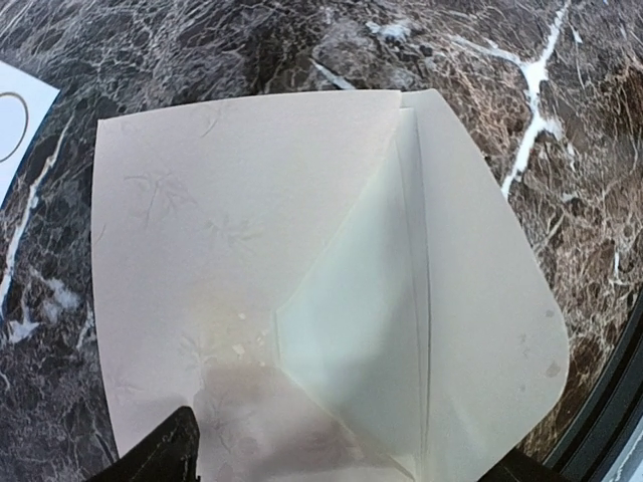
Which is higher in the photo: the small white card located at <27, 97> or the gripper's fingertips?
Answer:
The small white card located at <27, 97> is higher in the photo.
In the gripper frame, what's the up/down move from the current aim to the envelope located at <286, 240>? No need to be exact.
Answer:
The envelope located at <286, 240> is 45 millimetres up.
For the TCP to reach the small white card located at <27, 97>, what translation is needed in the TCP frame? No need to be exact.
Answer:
126 millimetres left, 102 millimetres up and 57 millimetres forward.
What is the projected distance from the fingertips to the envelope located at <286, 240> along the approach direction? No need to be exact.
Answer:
34 millimetres forward.
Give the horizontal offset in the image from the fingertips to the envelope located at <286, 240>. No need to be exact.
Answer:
11 millimetres left or so.
